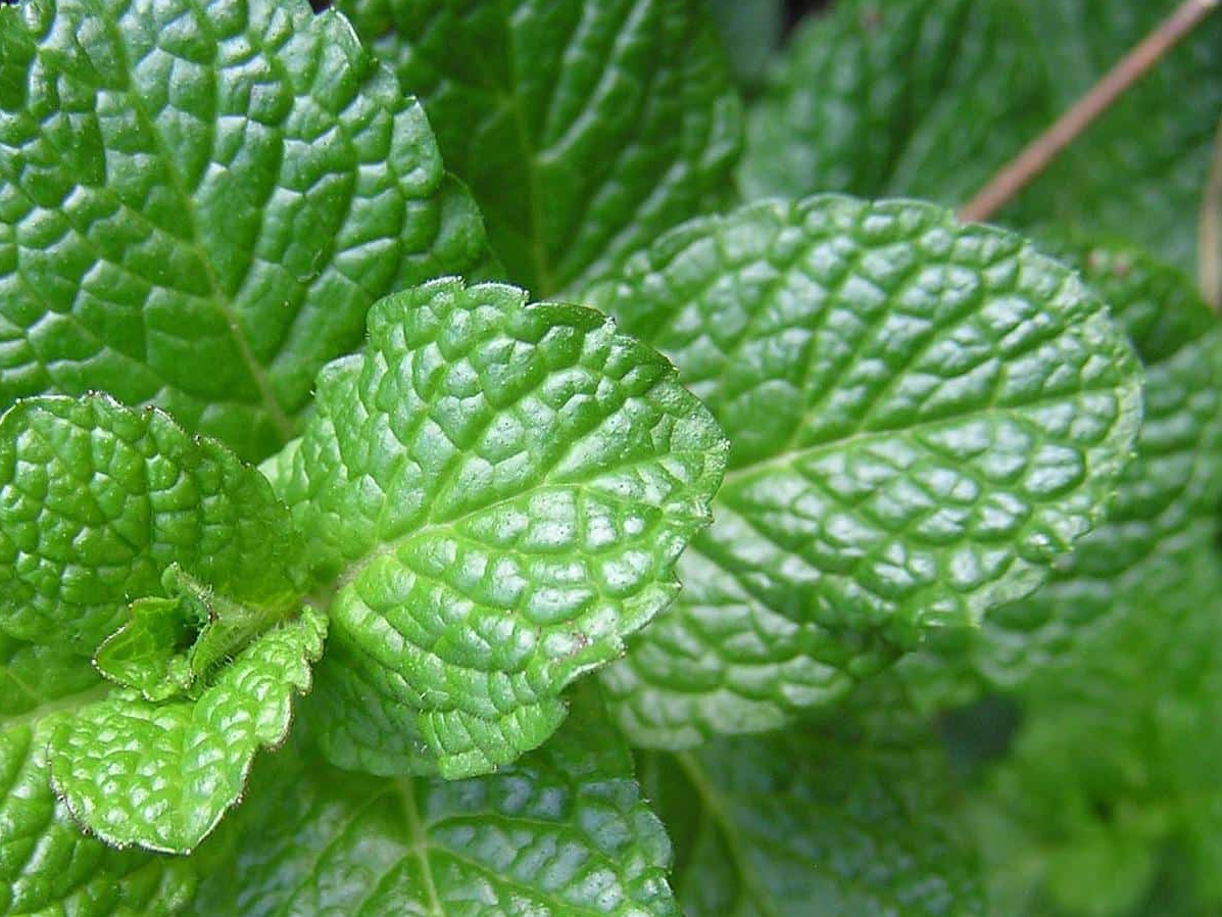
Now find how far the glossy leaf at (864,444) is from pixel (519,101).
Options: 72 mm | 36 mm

36 mm

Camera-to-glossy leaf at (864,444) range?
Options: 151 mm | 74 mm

151 mm

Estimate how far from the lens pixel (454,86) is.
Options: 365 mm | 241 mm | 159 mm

159 mm

